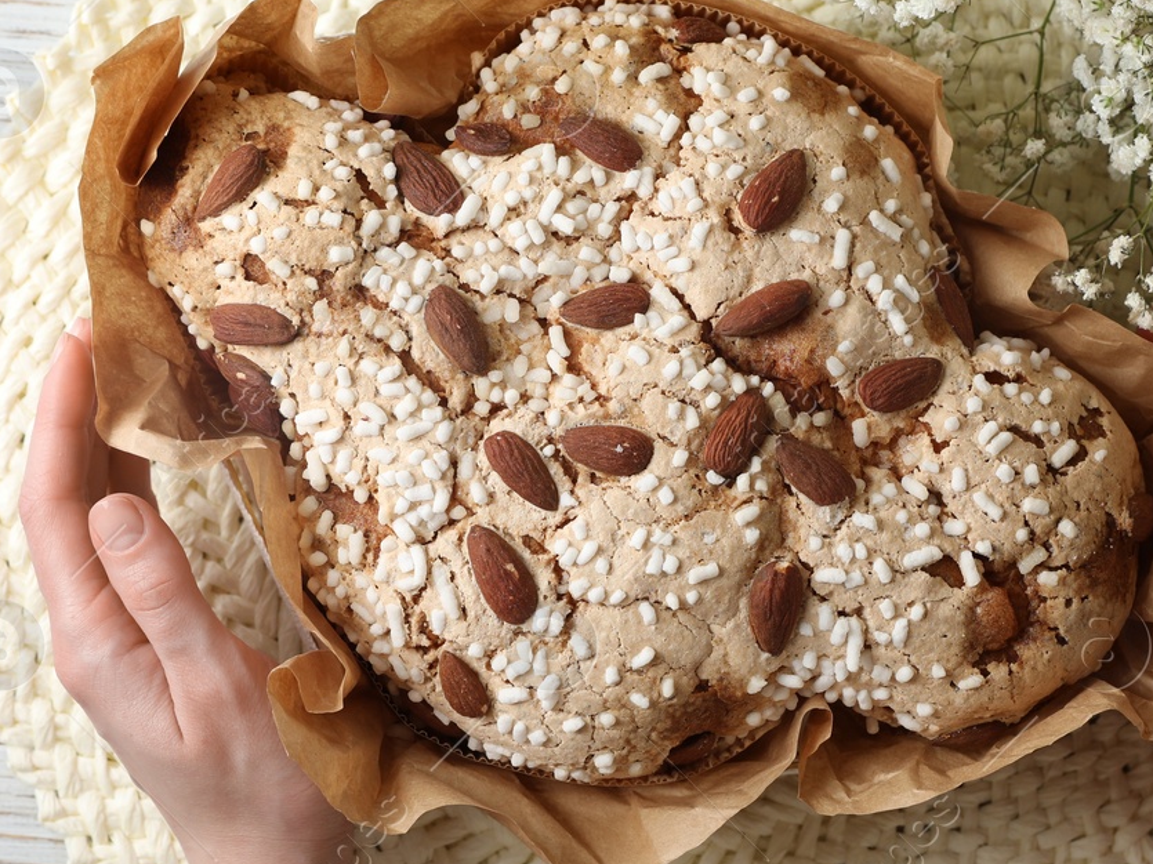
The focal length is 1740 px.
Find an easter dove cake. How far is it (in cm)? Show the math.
Position in the image: (641, 396)
Edges: (147, 175), (1119, 627)
Apparent span = √((1119 - 147)² + (627 - 175)²) = 1072 px
Physical span ≈ 27.7 cm
Distance from the camera = focal length × physical span / apparent span = 1740 × 27.7 / 1072 = 45.0 cm
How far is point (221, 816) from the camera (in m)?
0.472
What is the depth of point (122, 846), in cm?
51.0
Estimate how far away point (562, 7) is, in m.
0.478
